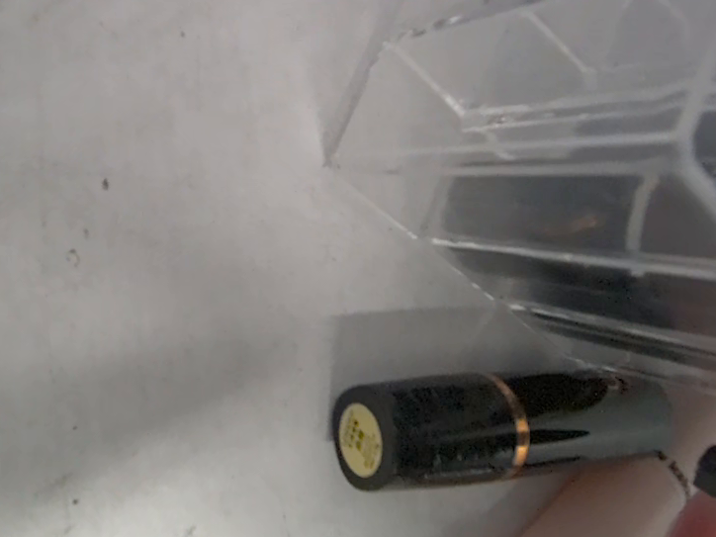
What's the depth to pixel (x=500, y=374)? about 16.5cm
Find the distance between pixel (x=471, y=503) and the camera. about 16.4cm
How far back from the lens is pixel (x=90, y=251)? about 10.1cm
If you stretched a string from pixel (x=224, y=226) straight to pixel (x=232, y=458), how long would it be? about 4.0cm
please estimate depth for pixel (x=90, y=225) about 10.1cm
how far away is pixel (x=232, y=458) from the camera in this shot about 12.3cm
